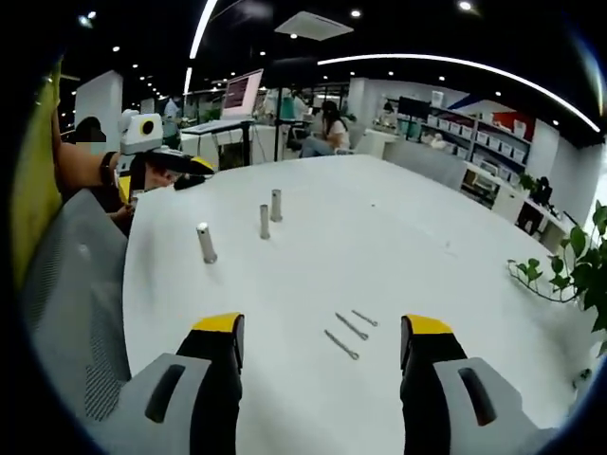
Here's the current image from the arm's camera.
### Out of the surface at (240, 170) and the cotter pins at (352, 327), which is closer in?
the cotter pins at (352, 327)

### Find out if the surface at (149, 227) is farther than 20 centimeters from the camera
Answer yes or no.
yes

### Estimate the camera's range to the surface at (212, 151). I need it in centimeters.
170.9 centimeters

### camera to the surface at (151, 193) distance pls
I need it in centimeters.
48.9 centimeters

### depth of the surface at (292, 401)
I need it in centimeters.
13.9 centimeters

